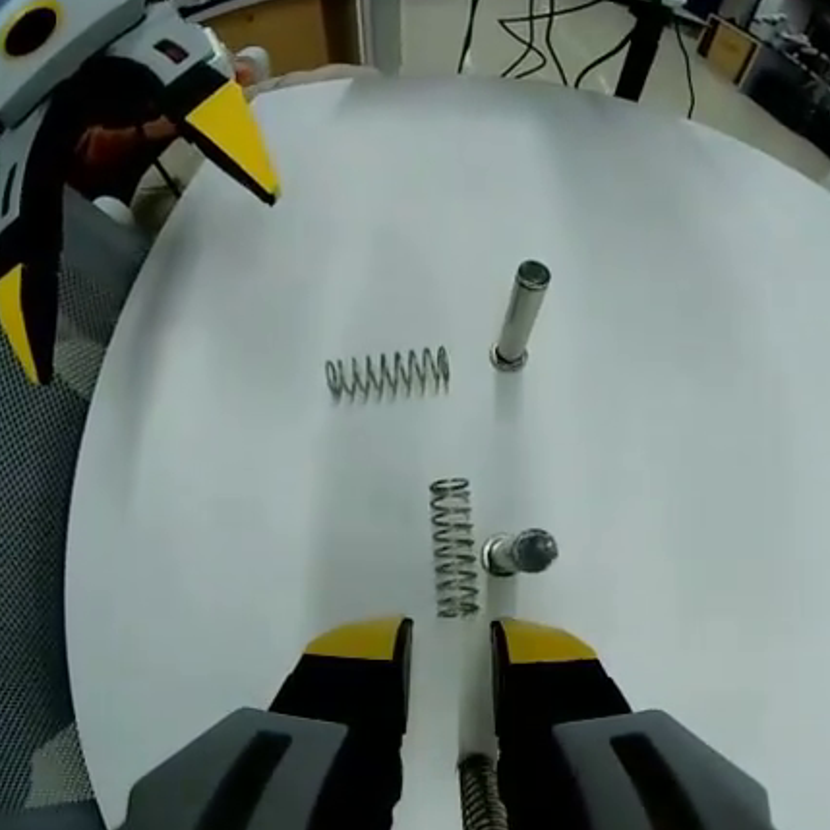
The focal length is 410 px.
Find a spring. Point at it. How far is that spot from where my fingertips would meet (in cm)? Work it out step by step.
Where the fingertips would meet: pixel (455, 630), depth ≈ 12.5 cm
Spring: pixel (403, 372), depth ≈ 17.8 cm
Forward = object depth - fingertip depth = 17.8 - 12.5 = 5.3 cm
Right of the fingertips ≈ -2.1 cm
Down from the fingertips ≈ -9.3 cm
Straight-line distance = √(forward² + right² + down²) = √(5.3² + (-2.1)² + (-9.3)²) = 10.9 cm
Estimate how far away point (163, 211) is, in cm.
22.3
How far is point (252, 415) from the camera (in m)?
0.172
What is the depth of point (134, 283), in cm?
20.1
